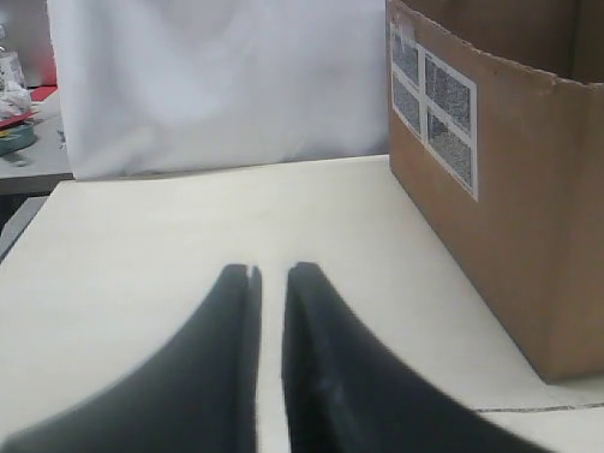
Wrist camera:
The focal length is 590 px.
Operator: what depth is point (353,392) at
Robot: 7.2 cm
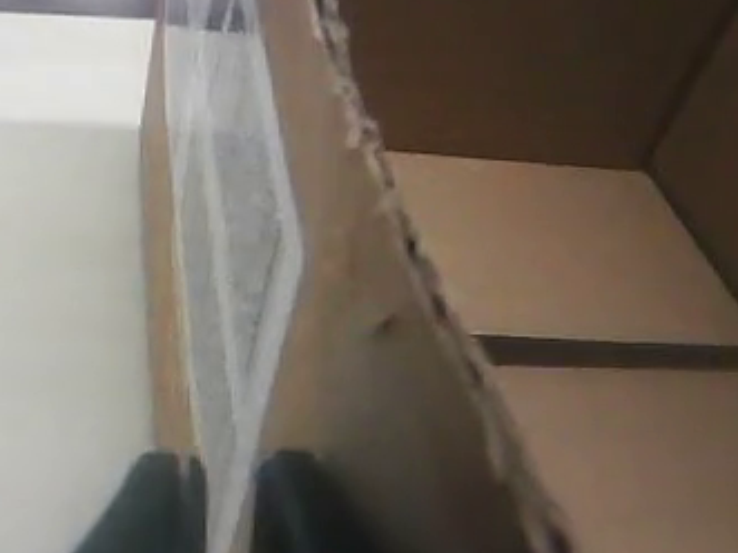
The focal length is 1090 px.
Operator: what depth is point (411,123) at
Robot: 39.6 cm
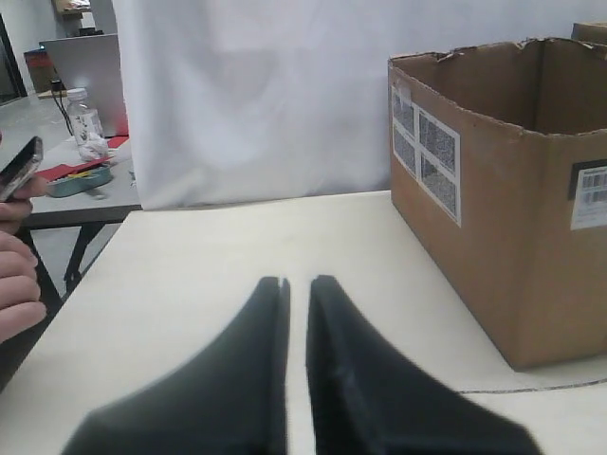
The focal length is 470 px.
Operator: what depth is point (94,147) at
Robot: 111.6 cm
